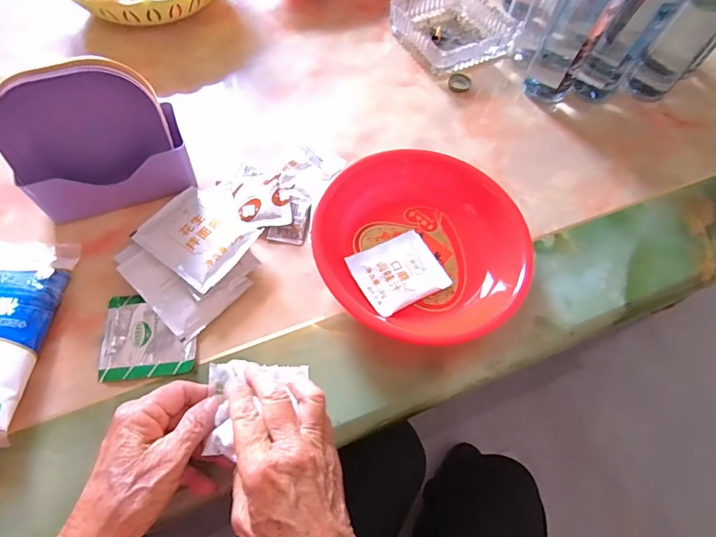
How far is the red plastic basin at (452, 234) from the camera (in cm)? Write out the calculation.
Edges: (311, 244), (533, 244)
Real size ≈ 20.1 cm
Size in the image = 533 - 311 = 222 px
Focal length ≈ 440 px
Distance = focal length · real size / size in the image = 440 · 20.1 / 222 = 39.8 cm
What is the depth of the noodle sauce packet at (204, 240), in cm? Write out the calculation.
Edges: (231, 193), (162, 263)
Real size ≈ 9.2 cm
Size in the image = √((231 - 162)² + (263 - 193)²) = 98 px
Distance = focal length · real size / size in the image = 440 · 9.2 / 98 = 41.3 cm
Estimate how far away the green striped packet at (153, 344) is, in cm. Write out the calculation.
Edges: (101, 341), (196, 341)
Real size ≈ 8.1 cm
Size in the image = 196 - 101 = 95 px
Distance = focal length · real size / size in the image = 440 · 8.1 / 95 = 37.5 cm
